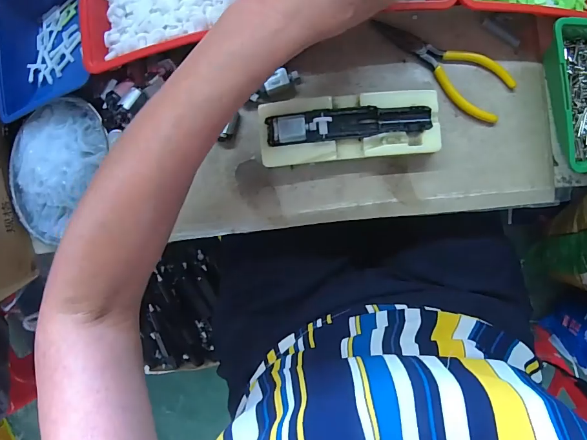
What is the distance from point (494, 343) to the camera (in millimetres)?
312

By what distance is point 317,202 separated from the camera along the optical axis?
0.317m

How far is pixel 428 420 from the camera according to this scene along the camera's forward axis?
188 mm

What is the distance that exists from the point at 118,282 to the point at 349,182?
0.615ft

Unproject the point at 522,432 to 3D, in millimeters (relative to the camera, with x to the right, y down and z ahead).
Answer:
(116, 112, 162)

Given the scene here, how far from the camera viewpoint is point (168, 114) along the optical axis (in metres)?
0.200

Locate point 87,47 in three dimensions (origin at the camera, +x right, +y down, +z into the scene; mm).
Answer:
(-168, -136, 264)

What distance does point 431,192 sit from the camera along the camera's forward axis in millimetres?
305

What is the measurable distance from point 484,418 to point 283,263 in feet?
0.973

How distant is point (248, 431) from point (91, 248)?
0.487 feet

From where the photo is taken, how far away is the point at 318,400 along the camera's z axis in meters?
0.221

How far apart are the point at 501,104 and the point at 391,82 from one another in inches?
3.72

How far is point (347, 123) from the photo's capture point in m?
0.287

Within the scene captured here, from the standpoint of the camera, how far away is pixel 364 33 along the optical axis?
292mm

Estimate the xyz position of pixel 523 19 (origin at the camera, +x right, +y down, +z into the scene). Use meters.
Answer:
(0.188, -0.181, 0.270)

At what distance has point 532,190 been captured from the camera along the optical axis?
0.960 feet

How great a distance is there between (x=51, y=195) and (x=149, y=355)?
1.446 ft
